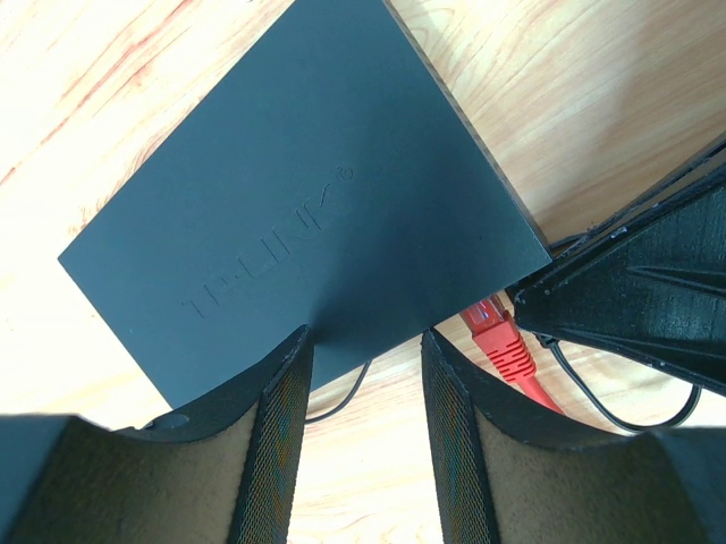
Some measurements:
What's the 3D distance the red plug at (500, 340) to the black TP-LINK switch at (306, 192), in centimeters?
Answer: That's roughly 7.8 cm.
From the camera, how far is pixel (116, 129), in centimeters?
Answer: It's about 18.0 cm away.
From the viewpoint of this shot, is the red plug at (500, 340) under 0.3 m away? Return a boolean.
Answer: true
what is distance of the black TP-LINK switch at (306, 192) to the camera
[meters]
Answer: About 0.135 m from the camera.
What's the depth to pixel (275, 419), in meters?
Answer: 0.088 m.
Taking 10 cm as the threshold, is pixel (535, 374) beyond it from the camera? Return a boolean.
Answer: true
